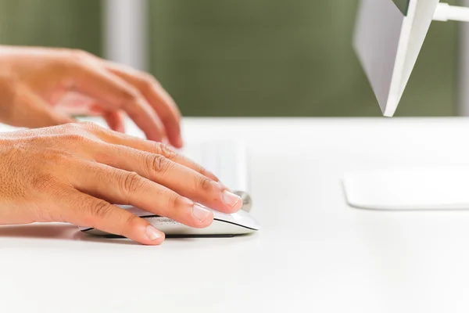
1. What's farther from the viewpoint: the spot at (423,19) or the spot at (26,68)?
The spot at (26,68)
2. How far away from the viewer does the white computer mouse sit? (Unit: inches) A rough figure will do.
Roughly 23 inches
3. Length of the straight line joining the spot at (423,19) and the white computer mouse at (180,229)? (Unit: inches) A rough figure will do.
Roughly 8 inches
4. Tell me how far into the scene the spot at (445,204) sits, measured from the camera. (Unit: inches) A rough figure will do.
Roughly 26 inches
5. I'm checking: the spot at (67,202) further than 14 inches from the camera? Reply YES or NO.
YES
